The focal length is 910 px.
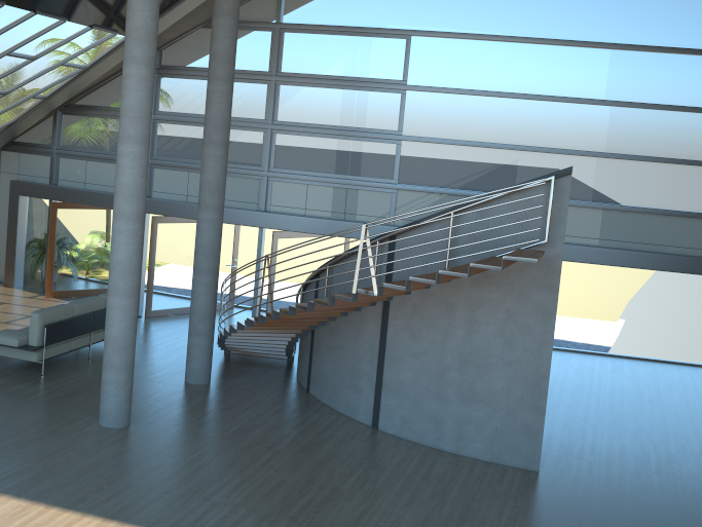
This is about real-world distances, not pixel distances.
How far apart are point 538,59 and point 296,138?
14.9ft

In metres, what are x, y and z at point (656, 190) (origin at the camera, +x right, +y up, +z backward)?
(5.25, 1.26, -15.81)

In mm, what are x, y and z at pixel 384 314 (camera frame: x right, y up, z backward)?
(437, -661, -11865)

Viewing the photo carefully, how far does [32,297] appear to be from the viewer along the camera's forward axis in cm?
1843

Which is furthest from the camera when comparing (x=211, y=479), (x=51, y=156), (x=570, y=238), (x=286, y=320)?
(x=51, y=156)

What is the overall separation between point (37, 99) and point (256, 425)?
9.12 meters

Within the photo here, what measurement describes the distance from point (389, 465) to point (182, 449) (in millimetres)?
2400

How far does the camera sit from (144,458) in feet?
33.5

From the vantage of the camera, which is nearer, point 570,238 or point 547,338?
point 547,338

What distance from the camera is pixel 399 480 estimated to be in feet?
33.9

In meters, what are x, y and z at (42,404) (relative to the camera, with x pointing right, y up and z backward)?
(-3.97, -1.81, -11.74)

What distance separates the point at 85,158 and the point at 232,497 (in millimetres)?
10909

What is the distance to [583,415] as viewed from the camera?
1365 cm

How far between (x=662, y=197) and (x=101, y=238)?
11.1 metres

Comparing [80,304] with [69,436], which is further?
[80,304]

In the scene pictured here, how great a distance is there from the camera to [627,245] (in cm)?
1595

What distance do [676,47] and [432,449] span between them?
843cm

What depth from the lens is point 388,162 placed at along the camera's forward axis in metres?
16.4

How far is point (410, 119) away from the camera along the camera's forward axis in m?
16.2

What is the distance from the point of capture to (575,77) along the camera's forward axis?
15.7 meters

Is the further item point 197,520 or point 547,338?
point 547,338

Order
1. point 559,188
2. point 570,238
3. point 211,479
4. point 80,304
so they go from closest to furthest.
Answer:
point 211,479, point 559,188, point 80,304, point 570,238

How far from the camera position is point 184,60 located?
17.3m
